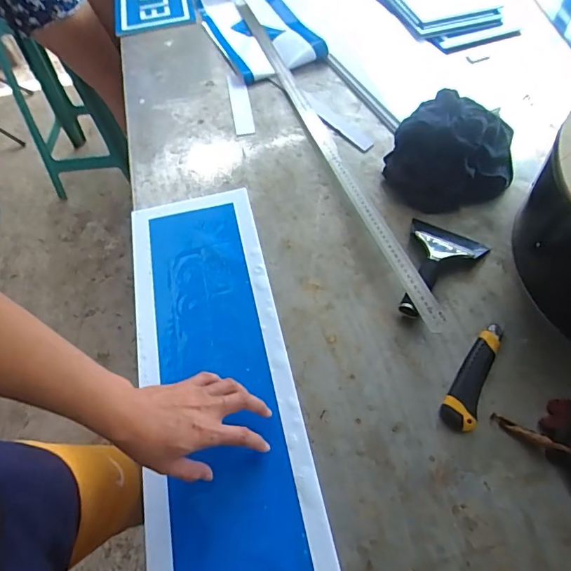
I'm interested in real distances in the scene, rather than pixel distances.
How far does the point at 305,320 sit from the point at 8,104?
2.264 m

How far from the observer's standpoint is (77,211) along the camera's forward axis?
1.802 meters

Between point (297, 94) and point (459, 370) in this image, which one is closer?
point (459, 370)

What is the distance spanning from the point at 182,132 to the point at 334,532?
741 mm

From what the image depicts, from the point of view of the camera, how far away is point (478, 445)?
0.535 m

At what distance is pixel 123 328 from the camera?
59.67 inches

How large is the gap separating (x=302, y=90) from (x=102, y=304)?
1.021 m

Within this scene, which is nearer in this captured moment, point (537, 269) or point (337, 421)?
point (337, 421)

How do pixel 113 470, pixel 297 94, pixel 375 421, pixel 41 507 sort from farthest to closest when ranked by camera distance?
pixel 297 94 > pixel 113 470 > pixel 375 421 > pixel 41 507

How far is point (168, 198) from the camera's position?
31.32 inches

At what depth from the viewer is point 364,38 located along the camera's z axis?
1416 millimetres

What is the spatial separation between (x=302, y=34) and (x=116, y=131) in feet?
2.511

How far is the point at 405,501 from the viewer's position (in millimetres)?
508

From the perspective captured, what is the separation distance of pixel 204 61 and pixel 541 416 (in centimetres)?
93.7

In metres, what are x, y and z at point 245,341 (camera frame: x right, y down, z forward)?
(-0.055, 0.078, 0.633)

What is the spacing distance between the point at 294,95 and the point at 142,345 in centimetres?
59.0

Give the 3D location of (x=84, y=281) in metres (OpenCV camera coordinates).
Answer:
(-0.712, -0.014, 1.612)

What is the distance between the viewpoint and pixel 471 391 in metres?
0.568

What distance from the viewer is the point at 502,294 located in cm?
64.9

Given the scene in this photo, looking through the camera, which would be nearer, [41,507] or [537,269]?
[41,507]

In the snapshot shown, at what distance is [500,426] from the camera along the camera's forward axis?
1.786 feet

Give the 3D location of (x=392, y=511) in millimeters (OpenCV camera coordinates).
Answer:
(119, 250, 504)

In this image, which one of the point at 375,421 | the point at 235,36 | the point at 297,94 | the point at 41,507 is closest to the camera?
the point at 41,507
